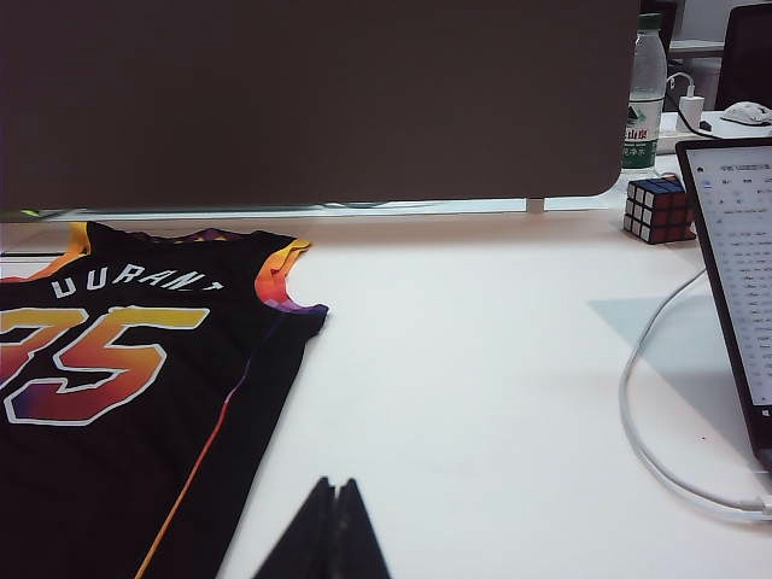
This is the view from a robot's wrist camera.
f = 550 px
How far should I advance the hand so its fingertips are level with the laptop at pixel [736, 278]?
about 23.4 centimeters
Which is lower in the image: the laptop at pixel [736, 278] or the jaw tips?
the jaw tips
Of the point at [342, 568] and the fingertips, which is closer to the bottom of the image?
the point at [342, 568]
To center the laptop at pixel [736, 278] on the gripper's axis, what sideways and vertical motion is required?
21.5 centimeters to the right and 9.0 centimeters down
